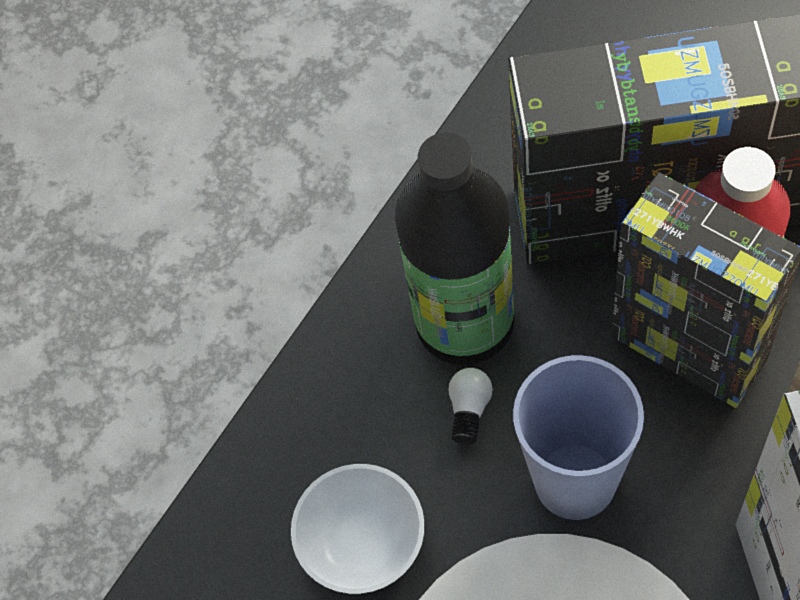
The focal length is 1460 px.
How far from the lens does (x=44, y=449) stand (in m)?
1.905

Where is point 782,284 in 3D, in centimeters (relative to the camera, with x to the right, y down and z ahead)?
(21.6, -0.9, 82.4)

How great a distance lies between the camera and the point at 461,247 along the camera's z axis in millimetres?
844

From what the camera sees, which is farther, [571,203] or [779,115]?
[571,203]

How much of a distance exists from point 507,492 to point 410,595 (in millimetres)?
91

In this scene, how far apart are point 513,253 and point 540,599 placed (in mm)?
246

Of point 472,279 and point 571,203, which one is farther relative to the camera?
point 571,203

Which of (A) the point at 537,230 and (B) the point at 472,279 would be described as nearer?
(B) the point at 472,279

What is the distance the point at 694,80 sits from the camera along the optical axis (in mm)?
875

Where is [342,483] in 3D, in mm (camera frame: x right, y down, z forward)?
(-37, 117, 932)

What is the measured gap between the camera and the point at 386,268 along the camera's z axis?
40.12 inches

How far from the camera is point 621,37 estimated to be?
42.81 inches

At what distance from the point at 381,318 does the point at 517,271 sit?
0.100 m

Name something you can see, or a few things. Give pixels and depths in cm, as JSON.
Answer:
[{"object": "cup", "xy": [577, 432], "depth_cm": 92.9}, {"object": "bulb", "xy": [468, 403], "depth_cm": 94.2}]

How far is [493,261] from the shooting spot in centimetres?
86.8

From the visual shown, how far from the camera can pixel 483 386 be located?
0.945m

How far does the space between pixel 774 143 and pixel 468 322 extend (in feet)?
0.722

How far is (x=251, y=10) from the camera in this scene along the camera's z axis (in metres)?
2.194
